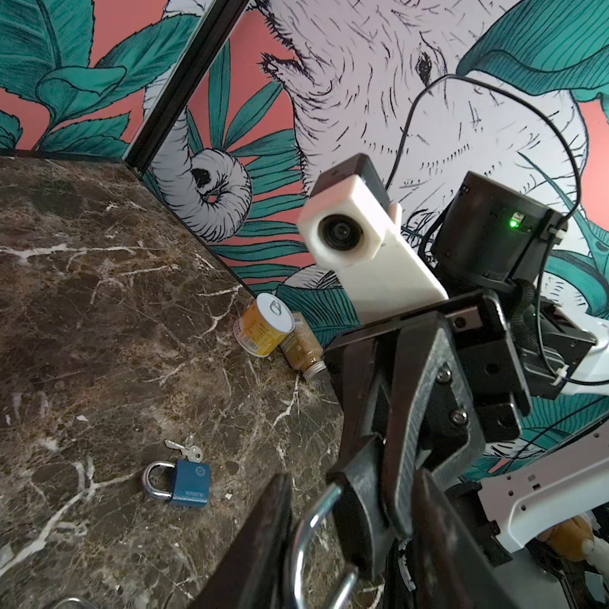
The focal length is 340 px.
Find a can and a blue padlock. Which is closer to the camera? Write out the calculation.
Can: pixel (264, 324), depth ≈ 51.5 cm
Blue padlock: pixel (190, 474), depth ≈ 33.3 cm
Compare the depths: 33.3 < 51.5
Closer to the camera: blue padlock
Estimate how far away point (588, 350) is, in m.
0.262
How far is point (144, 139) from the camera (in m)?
0.666
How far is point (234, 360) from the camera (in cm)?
50.2
